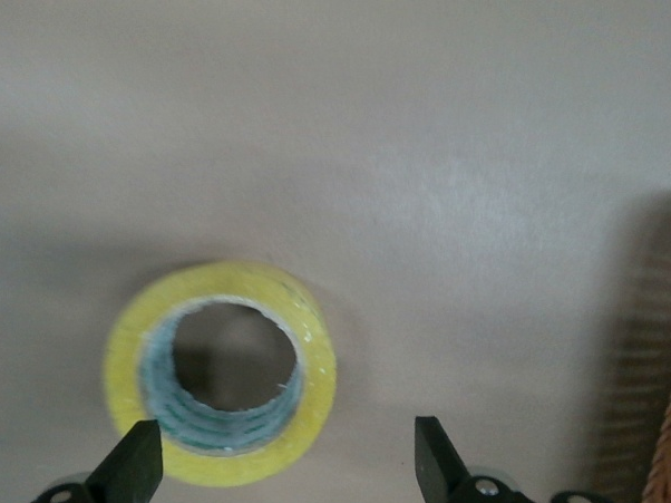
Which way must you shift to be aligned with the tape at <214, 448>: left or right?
left
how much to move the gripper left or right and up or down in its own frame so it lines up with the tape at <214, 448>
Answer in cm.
left by 4.0 cm, down by 3.7 cm
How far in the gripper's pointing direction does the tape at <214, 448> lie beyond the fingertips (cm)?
4.9 cm
